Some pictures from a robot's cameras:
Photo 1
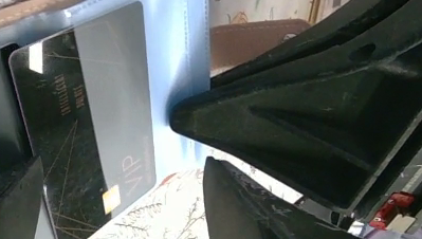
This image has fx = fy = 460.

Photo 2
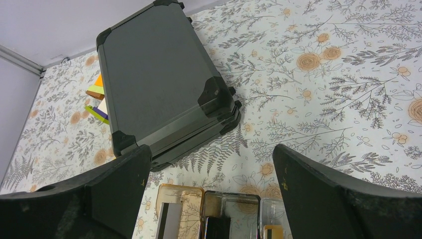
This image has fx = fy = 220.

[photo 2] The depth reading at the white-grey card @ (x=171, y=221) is 355 mm.
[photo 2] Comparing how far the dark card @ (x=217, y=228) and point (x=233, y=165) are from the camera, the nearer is the dark card @ (x=217, y=228).
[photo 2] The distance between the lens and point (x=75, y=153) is 549 mm.
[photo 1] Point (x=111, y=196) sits 180 mm from the camera.
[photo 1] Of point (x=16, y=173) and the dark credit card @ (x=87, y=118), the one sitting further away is the dark credit card @ (x=87, y=118).
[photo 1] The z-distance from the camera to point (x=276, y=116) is 182 mm.
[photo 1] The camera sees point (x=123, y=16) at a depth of 153 mm.
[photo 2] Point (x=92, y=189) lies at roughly 78 mm from the camera.
